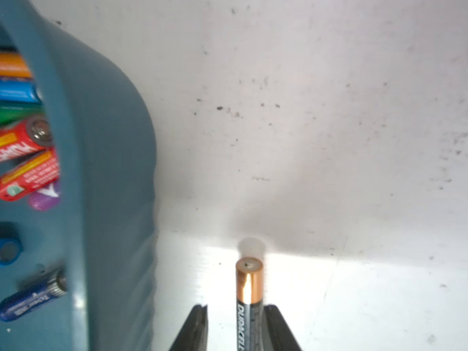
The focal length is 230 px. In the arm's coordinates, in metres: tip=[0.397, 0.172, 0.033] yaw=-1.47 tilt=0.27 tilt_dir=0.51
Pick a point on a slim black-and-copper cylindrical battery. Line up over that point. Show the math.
Slim black-and-copper cylindrical battery: pixel (250, 309)
Going straight down, the gripper lands at: (233, 293)
Error right in the picture ≈ 0.007 m
Error up in the picture ≈ -0.006 m
Picture right, in the arm's axes = (cos(yaw), sin(yaw)) = (cos(-1.47), sin(-1.47)) = (0.101, -0.995)
Picture up, in the arm's axes = (-sin(yaw), cos(yaw)) = (0.995, 0.101)
Move = error right * picture right + error up * picture up = 0.007 * (0.101, -0.995) + (-0.006) * (0.995, 0.101) = (-0.005, -0.008) m
Target = tip + move = (0.397, 0.172) + (-0.005, -0.008) = (0.392, 0.164) m
Distance to move = sqrt((-0.005)^2 + (-0.008)^2) = 0.009 m
Lined up before the move (within 0.02 m)? 0.009 < 0.02, so yes
